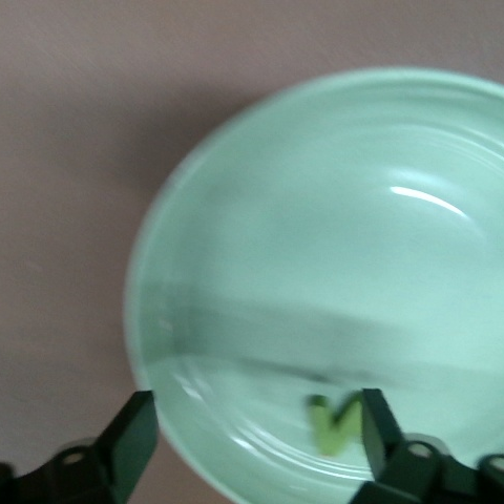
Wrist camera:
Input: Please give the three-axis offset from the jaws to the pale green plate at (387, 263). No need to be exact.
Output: Right by 2 in; up by 2 in; forward by 0 in
